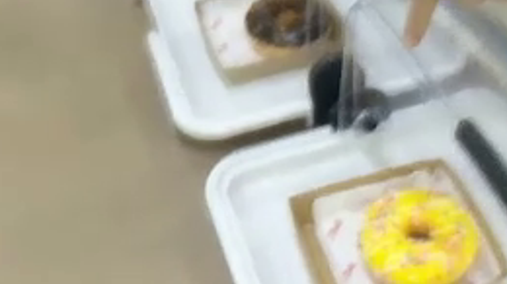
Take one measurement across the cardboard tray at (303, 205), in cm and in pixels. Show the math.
Real size ≈ 14.6 cm
Edge pixels: (311, 270), (482, 216)
Size in the image = sqrt((482 - 311)^2 + (270 - 216)^2) = 179 px
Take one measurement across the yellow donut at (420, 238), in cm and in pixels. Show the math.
Real size ≈ 9.3 cm
Edge pixels: (362, 233), (477, 252)
Size in the image = sqrt((477 - 362)^2 + (252 - 233)^2) = 117 px
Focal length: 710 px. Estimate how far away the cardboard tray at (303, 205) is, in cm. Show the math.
Distance = focal length * real size / size in the image = 710 * 14.6 / 179 = 57.9 cm
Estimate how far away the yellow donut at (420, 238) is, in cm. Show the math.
Distance = focal length * real size / size in the image = 710 * 9.3 / 117 = 56.4 cm
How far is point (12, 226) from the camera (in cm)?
64.5
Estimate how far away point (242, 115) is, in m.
0.660
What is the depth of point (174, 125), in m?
0.701
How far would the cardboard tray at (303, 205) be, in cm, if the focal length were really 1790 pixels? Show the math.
Distance = focal length * real size / size in the image = 1790 * 14.6 / 179 = 146.0 cm
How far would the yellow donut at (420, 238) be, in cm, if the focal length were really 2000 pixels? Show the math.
Distance = focal length * real size / size in the image = 2000 * 9.3 / 117 = 159.0 cm
